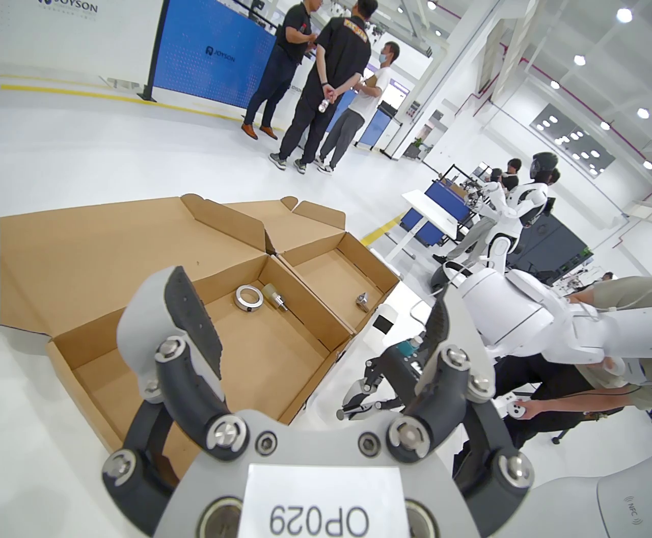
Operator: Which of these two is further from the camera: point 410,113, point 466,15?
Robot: point 410,113
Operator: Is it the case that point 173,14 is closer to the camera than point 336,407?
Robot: no
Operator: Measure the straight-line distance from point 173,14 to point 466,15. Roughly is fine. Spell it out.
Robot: four hundred eighty-seven centimetres
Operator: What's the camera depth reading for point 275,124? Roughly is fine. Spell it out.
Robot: three hundred fifty-two centimetres
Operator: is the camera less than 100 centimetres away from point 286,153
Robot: no
